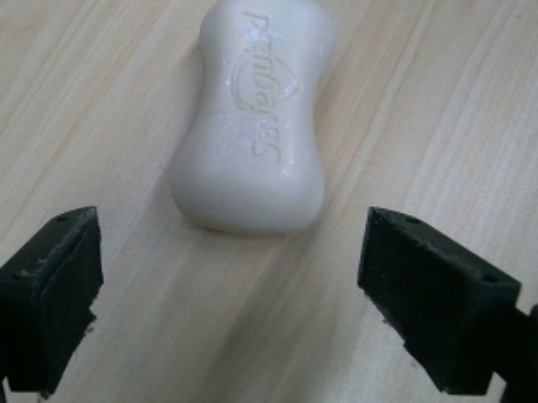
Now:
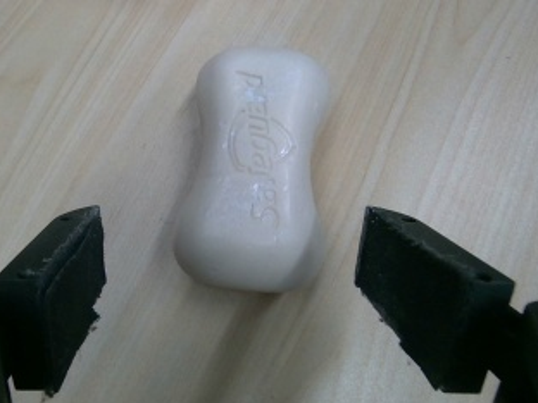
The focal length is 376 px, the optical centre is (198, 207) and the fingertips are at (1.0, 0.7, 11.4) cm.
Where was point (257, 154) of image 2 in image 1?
[261, 92]
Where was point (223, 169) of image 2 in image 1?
[225, 106]
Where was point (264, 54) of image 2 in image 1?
out of view
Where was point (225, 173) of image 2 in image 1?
[226, 110]
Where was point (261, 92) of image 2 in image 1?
[266, 32]
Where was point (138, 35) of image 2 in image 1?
out of view
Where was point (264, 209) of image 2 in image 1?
[266, 146]
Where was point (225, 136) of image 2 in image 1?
[228, 75]
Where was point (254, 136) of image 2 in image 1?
[258, 76]
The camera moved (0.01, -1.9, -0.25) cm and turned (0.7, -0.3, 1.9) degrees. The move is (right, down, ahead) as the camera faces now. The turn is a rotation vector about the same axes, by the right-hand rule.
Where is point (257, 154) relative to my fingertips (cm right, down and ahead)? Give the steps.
In image 1: (261, 92)
Lens distortion: small
Corrected for the turn = (261, 92) rotated by (-0.7, 0.3, -1.9) degrees = (259, 95)
Shift in y = 95 - 154 = -59 px
Pixels from centre = 95 - 207 = -112 px
Depth = (focal length * move down - pixels from centre * move ahead) / shift = (376 * (-1.9) - (-112) * (-0.25)) / (-59) = (-714.4 - 28) / (-59) = -742.4 / (-59) = 12.6 cm
Right of the camera = (x - centre x) * depth / focal length = (257 - 198) * 12.6 / 376 = 2.0 cm
Down from the camera = (y - centre y) * depth / focal length = (154 - 207) * 12.6 / 376 = -1.8 cm
From the fingertips = (right, down, depth) - fingertips = (2.0, -1.8, 12.6) - (1.0, 0.7, 11.4) = (1.0, -2.5, 1.2) cm
Between the fingers? no
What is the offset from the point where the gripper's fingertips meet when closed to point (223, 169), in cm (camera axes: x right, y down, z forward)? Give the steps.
In image 1: (225, 106)
Lens distortion: small
Corrected for the turn = (225, 106) rotated by (-0.7, 0.3, -1.9) degrees = (224, 110)
Shift in y = 110 - 169 = -59 px
Pixels from centre = 110 - 207 = -97 px
Depth = (focal length * move down - pixels from centre * move ahead) / shift = (376 * (-1.9) - (-97) * (-0.25)) / (-59) = (-714.4 - 24.25) / (-59) = -738.65 / (-59) = 12.5 cm
Right of the camera = (x - centre x) * depth / focal length = (223 - 198) * 12.5 / 376 = 0.8 cm
Down from the camera = (y - centre y) * depth / focal length = (169 - 207) * 12.5 / 376 = -1.3 cm
From the fingertips = (right, down, depth) - fingertips = (0.8, -1.3, 12.5) - (1.0, 0.7, 11.4) = (-0.2, -2.0, 1.1) cm
Between the fingers? no
